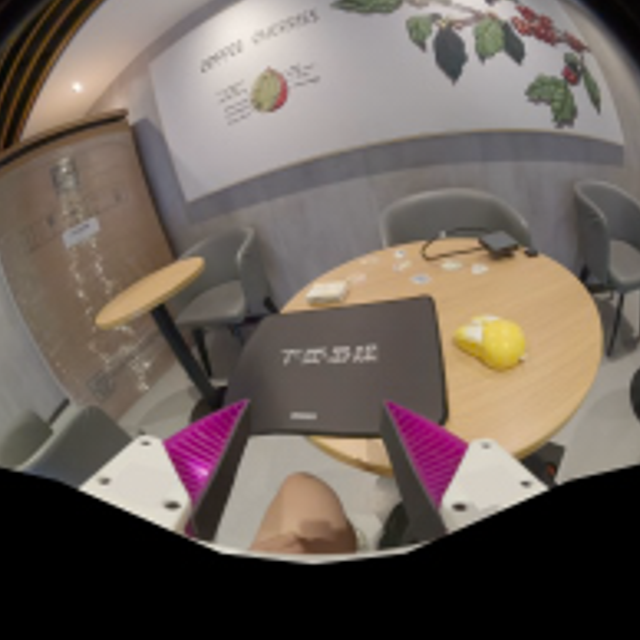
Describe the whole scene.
A wide-angle view shows a seating area with wooden-topped tables and grey chairs, and a large wall panel with coffee cherry artwork behind them. On the nearer table are a dark mat-like item with white lettering, a yellow and white object, a black device with a cable, and some small pale pieces. A gripper with two magenta and black fingers reaches in from the bottom, and a person's bare knee shows between them.
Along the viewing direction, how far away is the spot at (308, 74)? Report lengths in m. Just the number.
1.031
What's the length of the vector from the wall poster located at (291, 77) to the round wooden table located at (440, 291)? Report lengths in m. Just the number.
1.356
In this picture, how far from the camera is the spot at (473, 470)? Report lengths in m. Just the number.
0.083
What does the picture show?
A gripper with magenta ribbed fingers is in front of a round wooden table holding a dark flat item, a yellow object and some small items in a café-like room.
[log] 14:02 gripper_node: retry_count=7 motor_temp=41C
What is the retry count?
The retry count is 7.
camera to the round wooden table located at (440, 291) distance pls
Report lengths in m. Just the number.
0.446
